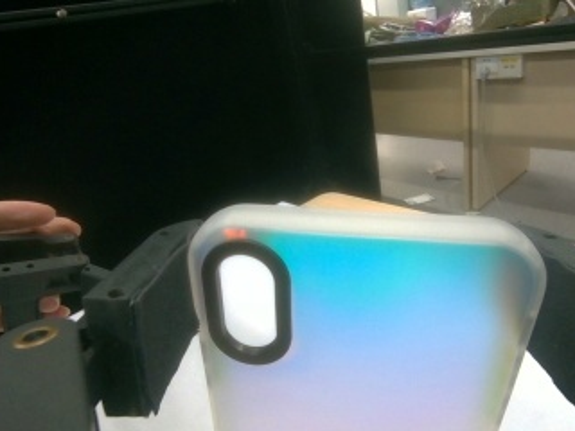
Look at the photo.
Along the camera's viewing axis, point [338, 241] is 3 inches out.
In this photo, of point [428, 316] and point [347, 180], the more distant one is point [347, 180].
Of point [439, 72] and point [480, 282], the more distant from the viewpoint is point [439, 72].
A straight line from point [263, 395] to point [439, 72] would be 68 inches long.
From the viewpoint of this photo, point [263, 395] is 4 inches away.
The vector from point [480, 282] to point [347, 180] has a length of 60 inches.
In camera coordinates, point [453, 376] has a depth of 3 inches.
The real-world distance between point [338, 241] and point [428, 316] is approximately 1 inch.
